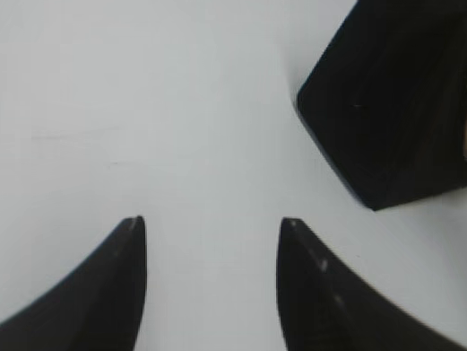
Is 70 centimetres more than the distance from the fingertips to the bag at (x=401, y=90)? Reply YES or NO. YES
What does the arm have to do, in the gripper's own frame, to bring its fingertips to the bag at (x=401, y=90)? right 15.6 centimetres, down 2.3 centimetres, forward 25.2 centimetres
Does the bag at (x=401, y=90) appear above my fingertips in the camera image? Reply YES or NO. YES
